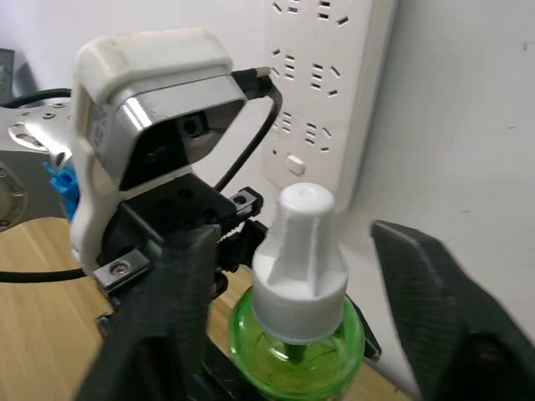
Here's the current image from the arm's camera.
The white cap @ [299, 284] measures 2.6 cm across.
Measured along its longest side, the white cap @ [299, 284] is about 4.5 cm.
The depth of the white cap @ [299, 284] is 8.7 cm.
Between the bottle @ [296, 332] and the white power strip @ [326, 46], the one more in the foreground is the bottle.
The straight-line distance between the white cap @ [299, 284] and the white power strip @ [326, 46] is 16.2 cm.
